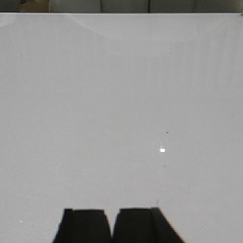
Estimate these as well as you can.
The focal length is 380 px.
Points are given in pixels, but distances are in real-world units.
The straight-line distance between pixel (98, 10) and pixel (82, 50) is 0.383 meters.
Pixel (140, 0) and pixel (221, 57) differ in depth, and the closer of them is pixel (221, 57).
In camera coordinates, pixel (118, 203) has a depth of 0.346 meters.
